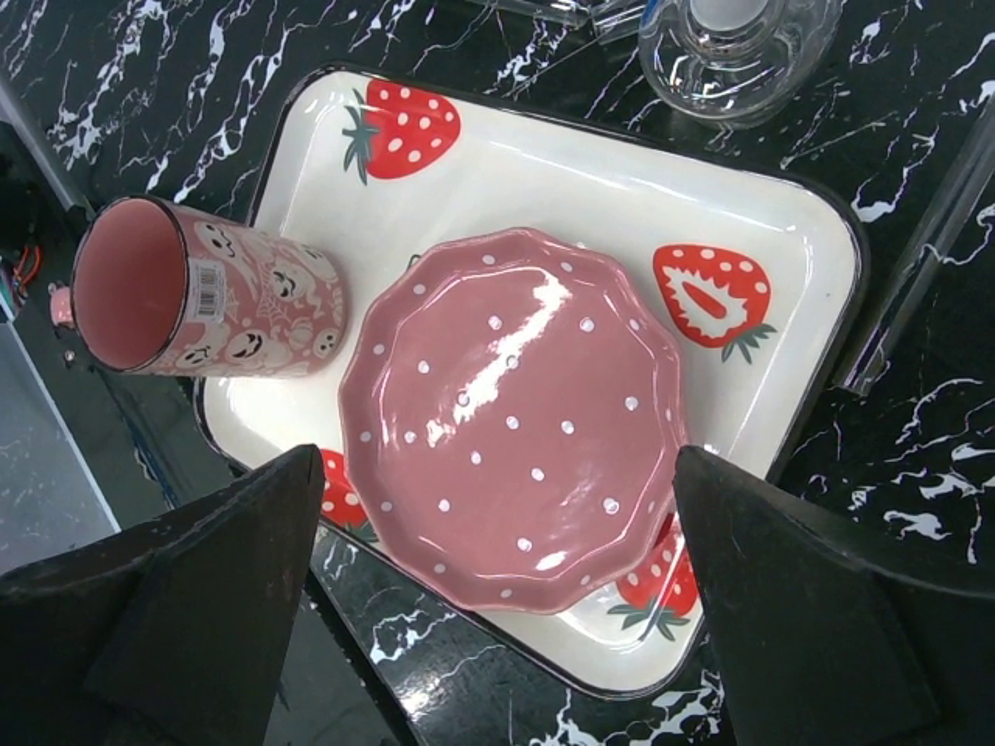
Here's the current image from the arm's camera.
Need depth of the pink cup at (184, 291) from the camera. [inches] Its depth is about 10.7 inches.
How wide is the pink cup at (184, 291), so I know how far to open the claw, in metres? 0.081 metres
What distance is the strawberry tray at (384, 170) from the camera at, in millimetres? The camera is 371 millimetres from the strawberry tray at (384, 170).
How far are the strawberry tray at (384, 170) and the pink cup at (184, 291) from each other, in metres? That's roughly 0.151 metres.
